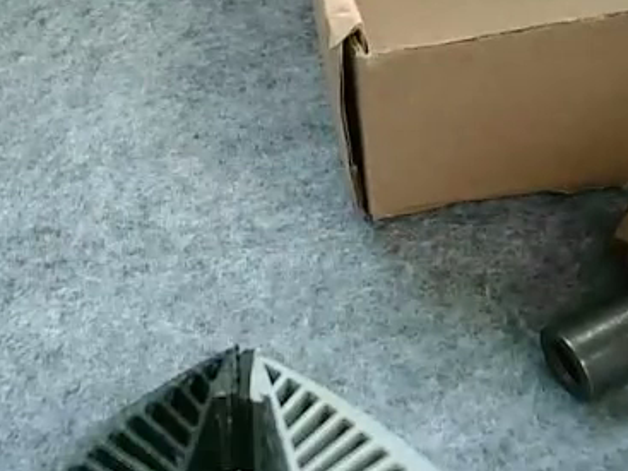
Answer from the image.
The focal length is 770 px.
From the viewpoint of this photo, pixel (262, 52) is 235 mm away.
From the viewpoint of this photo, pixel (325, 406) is 112 mm away.
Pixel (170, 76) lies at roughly 235 mm from the camera.
